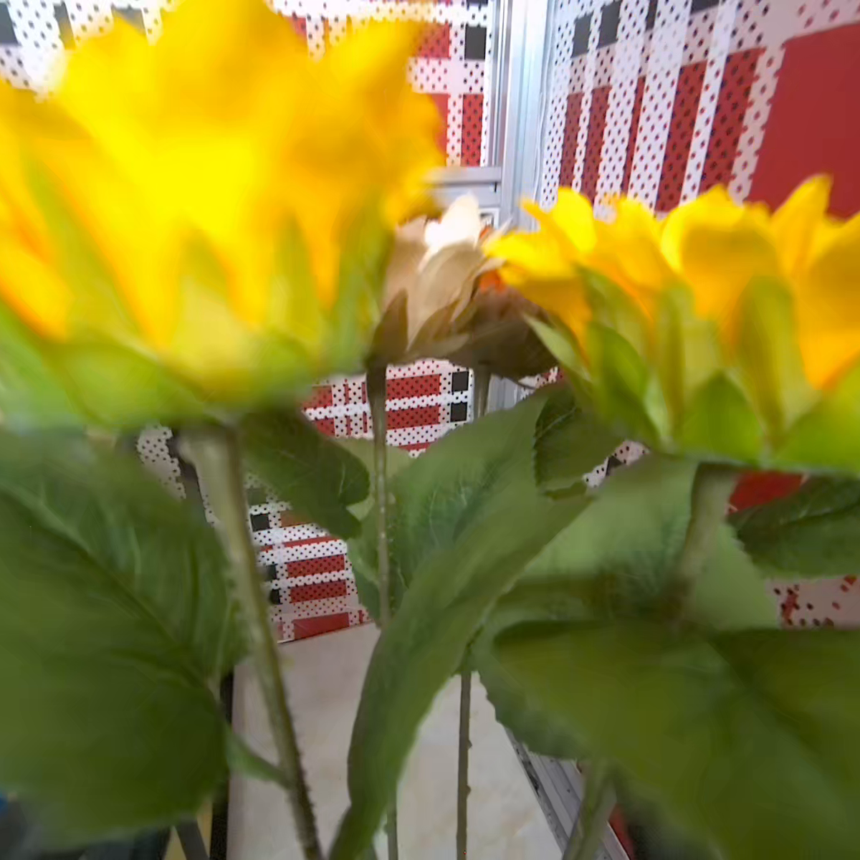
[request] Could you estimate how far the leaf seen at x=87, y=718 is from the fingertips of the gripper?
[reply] 2 in.
